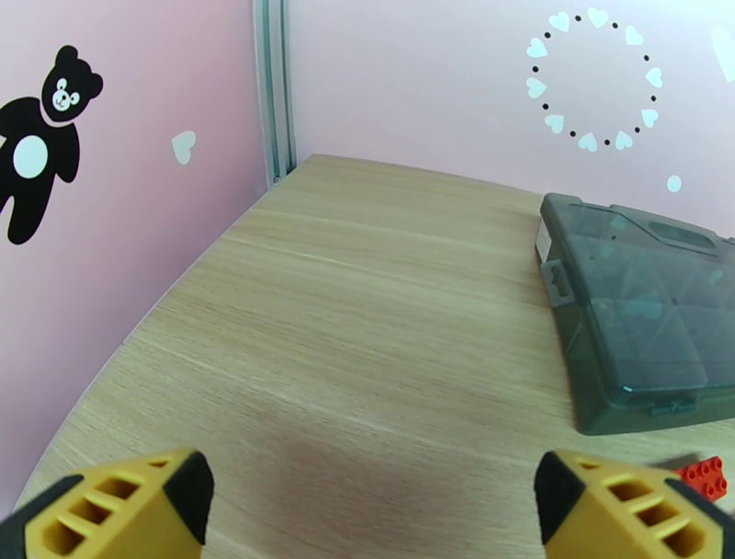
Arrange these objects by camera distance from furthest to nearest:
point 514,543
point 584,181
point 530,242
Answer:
point 584,181 → point 530,242 → point 514,543

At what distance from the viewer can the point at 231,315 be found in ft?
0.898

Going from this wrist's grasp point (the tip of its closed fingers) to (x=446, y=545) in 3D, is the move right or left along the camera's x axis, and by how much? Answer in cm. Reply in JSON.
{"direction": "right", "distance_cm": 3.6}

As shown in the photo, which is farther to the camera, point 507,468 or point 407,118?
point 407,118

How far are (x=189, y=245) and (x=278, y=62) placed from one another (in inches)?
9.76

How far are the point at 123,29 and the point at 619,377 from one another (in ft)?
1.386

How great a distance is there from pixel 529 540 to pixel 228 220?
0.432 m

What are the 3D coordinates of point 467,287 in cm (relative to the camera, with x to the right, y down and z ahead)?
(7.6, -0.1, 29.8)

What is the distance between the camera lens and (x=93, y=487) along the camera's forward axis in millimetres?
59

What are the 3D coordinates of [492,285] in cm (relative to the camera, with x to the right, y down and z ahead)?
(9.9, -0.2, 29.9)

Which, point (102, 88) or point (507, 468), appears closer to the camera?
point (507, 468)

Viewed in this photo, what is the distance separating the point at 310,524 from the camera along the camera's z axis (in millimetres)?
165

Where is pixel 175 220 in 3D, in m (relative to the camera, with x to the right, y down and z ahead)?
(-0.195, -0.068, 0.347)

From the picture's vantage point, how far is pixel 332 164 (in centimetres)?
46.5

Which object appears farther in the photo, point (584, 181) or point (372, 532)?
point (584, 181)

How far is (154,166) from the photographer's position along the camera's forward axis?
302 mm

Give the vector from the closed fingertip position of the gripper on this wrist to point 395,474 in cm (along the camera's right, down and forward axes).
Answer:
(1.1, 5.1, 9.7)

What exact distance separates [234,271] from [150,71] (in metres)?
0.205

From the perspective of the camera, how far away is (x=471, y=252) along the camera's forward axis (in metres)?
0.332

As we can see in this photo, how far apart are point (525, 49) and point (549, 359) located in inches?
12.41

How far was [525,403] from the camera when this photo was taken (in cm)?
21.8

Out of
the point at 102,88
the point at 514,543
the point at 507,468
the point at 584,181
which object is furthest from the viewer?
the point at 584,181

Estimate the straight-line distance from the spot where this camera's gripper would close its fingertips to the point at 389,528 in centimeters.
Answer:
10.3

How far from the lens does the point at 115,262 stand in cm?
27.8

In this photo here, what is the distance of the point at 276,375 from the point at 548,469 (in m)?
0.183

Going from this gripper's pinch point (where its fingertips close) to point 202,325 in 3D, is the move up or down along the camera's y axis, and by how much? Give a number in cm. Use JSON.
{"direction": "up", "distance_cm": 2.0}

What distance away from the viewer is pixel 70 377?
0.772ft
